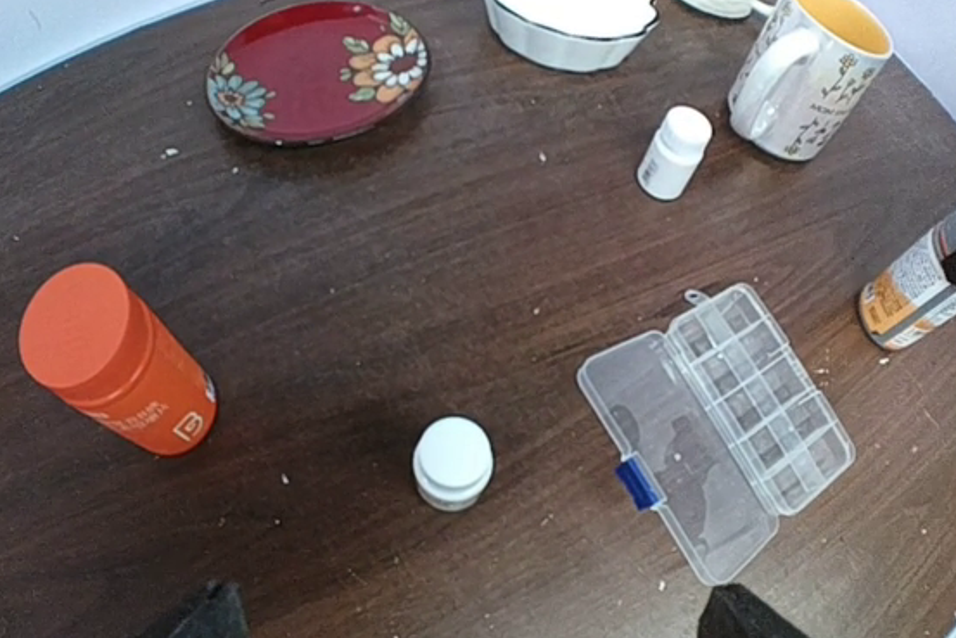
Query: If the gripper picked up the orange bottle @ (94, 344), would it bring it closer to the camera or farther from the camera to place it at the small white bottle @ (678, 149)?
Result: farther
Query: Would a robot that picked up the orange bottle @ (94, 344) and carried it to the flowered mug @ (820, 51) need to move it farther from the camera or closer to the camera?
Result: farther
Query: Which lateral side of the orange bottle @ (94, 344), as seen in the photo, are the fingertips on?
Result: right
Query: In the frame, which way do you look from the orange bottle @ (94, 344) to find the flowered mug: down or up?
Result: up
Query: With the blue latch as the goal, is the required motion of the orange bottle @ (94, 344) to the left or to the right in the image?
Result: right
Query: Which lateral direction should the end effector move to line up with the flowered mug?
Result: right
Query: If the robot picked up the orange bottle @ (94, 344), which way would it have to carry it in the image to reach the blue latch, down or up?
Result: down
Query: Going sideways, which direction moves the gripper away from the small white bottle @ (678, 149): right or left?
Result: left
